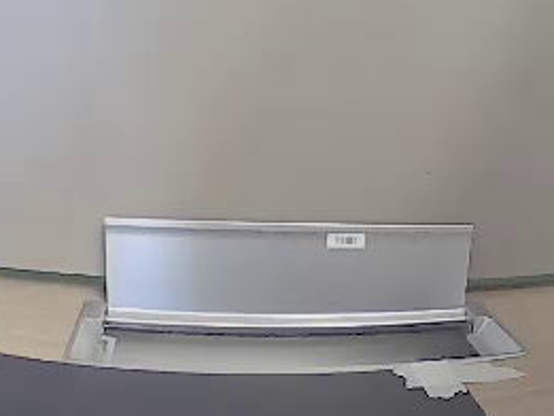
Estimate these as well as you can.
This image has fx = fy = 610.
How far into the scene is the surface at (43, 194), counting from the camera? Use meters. 0.477 m.
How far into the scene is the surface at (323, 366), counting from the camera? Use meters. 0.445 m.
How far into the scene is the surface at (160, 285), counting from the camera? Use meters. 0.493 m.
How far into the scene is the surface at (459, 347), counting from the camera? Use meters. 0.469 m.
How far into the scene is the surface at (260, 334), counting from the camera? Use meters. 0.497 m.
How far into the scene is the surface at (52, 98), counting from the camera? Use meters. 0.455 m.
